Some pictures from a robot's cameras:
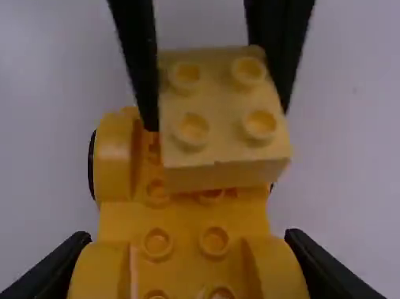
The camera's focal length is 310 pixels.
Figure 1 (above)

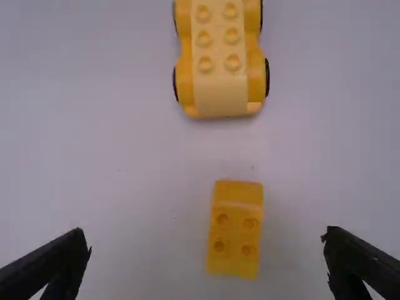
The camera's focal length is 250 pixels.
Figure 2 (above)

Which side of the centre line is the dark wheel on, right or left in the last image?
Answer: right
